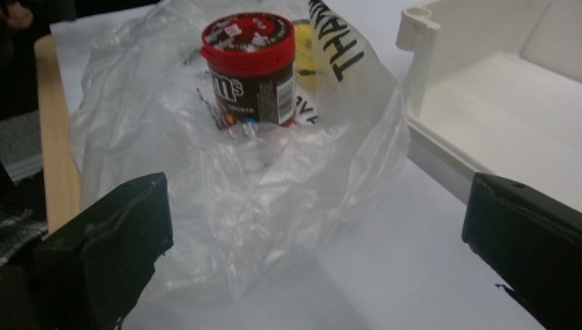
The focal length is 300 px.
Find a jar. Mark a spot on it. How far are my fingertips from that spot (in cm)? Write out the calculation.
Where the fingertips would meet: at (314, 182), depth ≈ 11.2 cm
Jar: at (251, 68), depth ≈ 19.2 cm
Forward = object depth - fingertip depth = 19.2 - 11.2 = 8.0 cm
Right of the fingertips ≈ -3.4 cm
Down from the fingertips ≈ -6.9 cm
Distance = √(forward² + right² + down²) = √(8.0² + (-3.4)² + (-6.9)²) = 11.1 cm
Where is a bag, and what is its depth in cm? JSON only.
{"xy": [240, 186], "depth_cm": 17.2}
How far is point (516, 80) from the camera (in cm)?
28.0
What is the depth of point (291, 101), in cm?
23.2
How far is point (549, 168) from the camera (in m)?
0.211
